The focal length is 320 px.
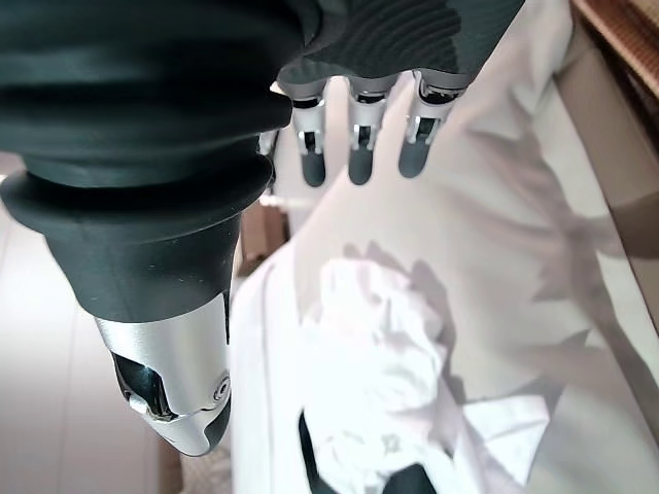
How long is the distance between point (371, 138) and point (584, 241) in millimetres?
376

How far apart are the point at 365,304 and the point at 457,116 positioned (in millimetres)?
290

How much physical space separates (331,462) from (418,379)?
0.547 feet

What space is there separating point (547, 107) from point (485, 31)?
48.7cm

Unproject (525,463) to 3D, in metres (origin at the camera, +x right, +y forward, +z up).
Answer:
(0.213, 0.329, -0.205)

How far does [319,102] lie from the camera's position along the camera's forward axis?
0.144 metres

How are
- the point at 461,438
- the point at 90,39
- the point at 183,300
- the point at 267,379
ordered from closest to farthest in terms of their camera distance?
the point at 90,39 → the point at 183,300 → the point at 461,438 → the point at 267,379

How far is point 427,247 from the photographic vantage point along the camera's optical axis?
16.52 inches

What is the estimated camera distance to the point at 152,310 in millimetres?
68

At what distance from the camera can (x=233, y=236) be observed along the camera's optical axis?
2.84 inches

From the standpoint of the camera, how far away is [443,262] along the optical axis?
407mm

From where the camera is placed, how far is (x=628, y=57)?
0.423 meters

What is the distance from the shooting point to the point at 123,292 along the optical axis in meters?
0.064

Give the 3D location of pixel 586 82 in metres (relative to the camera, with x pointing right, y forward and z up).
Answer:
(0.363, 0.435, 0.237)

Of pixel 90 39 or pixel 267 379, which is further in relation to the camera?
pixel 267 379

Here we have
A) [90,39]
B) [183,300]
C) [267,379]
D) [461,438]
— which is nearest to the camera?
[90,39]

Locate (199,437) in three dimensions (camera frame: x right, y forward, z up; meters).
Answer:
(-0.035, 0.098, -0.053)

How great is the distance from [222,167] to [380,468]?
427 mm

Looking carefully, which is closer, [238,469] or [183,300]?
[183,300]

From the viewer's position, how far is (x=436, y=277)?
1.329 feet

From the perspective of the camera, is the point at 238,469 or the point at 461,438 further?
the point at 238,469

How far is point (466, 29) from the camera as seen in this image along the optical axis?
3.24 inches

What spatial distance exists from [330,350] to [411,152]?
371mm
